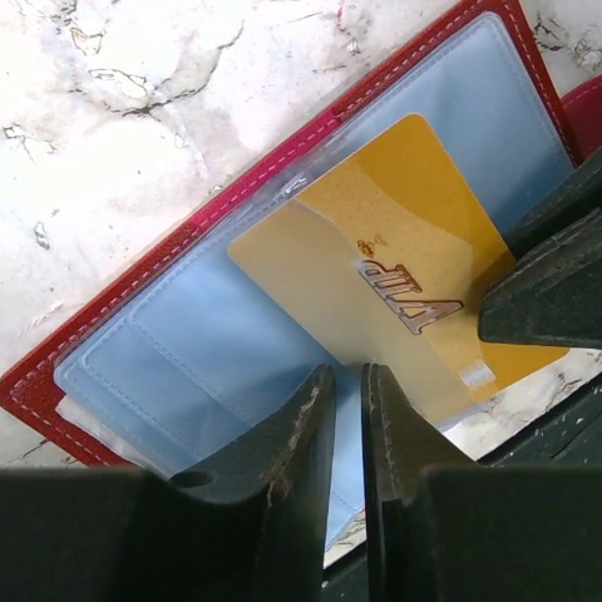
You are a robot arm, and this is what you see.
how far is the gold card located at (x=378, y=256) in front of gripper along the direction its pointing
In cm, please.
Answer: 1.2 cm
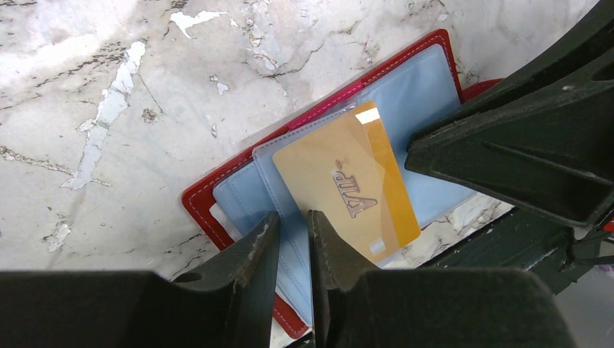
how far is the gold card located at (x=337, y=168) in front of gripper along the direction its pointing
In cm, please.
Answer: 1.8 cm
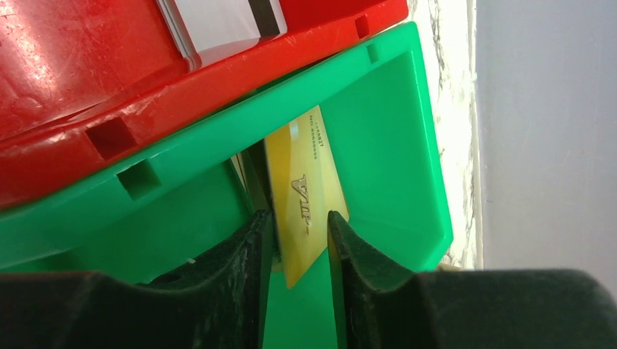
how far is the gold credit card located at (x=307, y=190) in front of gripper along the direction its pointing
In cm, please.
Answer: 1.8 cm
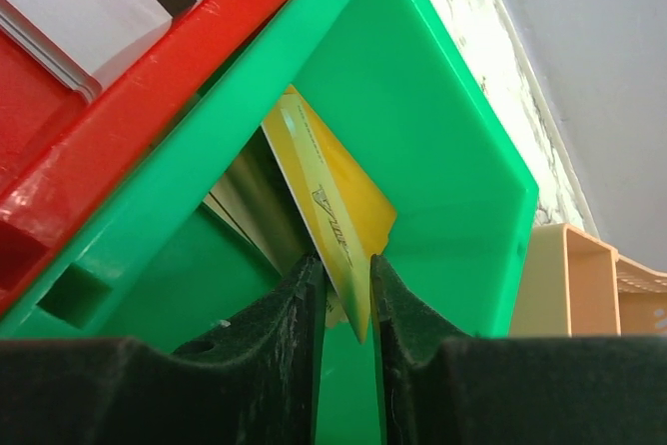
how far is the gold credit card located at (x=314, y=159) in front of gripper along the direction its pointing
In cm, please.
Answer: 3.0 cm
